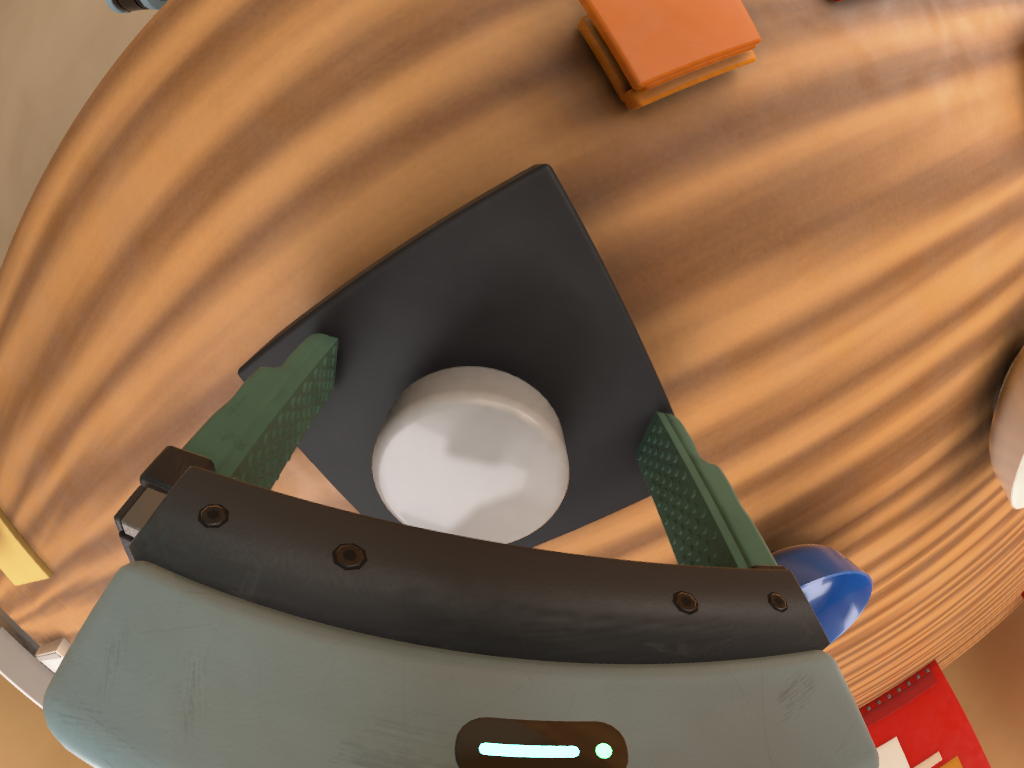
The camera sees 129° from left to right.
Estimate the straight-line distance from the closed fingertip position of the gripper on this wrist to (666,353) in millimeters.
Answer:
102

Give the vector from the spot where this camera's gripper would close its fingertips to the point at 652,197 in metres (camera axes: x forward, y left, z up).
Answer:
(0.025, -0.066, 0.086)

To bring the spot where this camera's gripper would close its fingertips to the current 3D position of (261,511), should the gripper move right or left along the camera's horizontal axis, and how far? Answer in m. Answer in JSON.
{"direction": "left", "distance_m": 0.030}

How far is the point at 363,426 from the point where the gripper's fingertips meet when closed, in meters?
0.05

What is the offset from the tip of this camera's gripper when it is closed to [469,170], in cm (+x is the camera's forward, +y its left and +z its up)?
(1.9, 1.2, 9.3)

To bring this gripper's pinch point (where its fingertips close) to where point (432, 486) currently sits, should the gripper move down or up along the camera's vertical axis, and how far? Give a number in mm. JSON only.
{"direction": "down", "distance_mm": 25}

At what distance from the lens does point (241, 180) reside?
0.17 metres

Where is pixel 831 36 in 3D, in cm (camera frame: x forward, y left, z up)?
(13.4, -15.5, 16.8)

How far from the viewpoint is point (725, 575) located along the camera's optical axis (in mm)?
69

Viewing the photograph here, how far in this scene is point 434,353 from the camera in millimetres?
144

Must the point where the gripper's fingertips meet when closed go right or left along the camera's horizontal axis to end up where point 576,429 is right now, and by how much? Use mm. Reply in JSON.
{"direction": "right", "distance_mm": 28}

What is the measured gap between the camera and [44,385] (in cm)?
21.0

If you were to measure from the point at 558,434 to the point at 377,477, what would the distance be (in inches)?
2.17

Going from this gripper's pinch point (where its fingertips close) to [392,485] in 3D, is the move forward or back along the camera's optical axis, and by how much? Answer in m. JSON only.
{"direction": "back", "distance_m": 0.022}

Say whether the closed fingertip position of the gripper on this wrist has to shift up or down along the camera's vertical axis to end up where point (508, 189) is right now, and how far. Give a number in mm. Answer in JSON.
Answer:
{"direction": "up", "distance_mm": 61}

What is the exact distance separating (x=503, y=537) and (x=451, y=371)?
0.185 ft

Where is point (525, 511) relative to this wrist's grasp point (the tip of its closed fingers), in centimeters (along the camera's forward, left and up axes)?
(-1.6, -1.0, -3.4)

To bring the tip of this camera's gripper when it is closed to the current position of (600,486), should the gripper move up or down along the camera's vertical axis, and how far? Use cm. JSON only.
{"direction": "down", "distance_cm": 3.4}

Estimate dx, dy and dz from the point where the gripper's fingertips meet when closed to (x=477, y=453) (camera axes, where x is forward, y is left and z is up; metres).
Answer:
(-0.027, 0.004, -0.014)

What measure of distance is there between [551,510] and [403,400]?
2.21 inches
